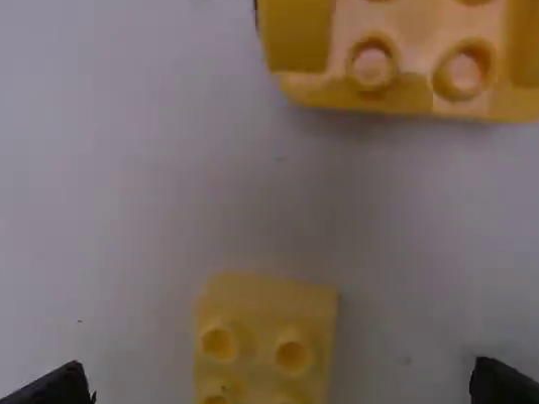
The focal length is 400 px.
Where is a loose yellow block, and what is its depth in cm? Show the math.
Location: (266, 383)
Opposite edges: (194, 353), (329, 371)
Size in pixels = √((329 - 194)² + (371 - 353)²) = 136 px
Physical size ≈ 3.1 cm
Depth = focal length · physical size / size in pixels = 400 · 3.1 / 136 = 9.1 cm
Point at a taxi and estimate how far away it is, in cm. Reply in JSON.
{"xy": [414, 94], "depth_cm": 7.1}
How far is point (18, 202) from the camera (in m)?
0.111
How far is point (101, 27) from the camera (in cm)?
9.5
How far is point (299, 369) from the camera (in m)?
0.087
